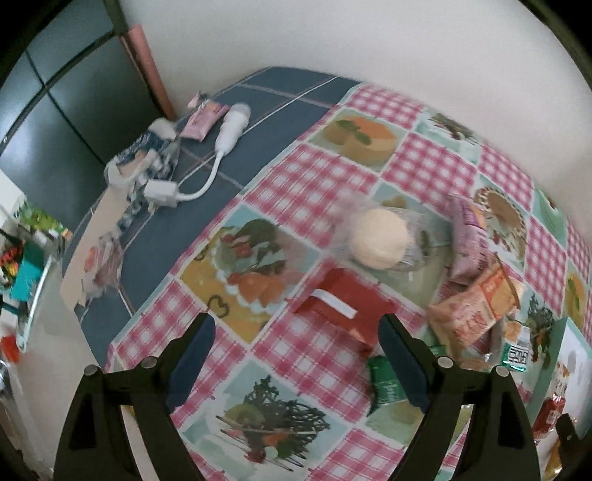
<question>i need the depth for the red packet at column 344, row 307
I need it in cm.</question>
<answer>about 17.7 centimetres</answer>
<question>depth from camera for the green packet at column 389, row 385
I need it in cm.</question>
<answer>about 14.8 centimetres</answer>
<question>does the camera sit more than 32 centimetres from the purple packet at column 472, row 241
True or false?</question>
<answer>false</answer>
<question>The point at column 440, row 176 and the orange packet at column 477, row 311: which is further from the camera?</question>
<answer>the point at column 440, row 176</answer>
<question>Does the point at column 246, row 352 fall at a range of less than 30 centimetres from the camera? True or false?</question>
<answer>true</answer>
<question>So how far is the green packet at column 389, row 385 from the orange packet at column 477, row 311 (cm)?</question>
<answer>about 10.2 centimetres</answer>
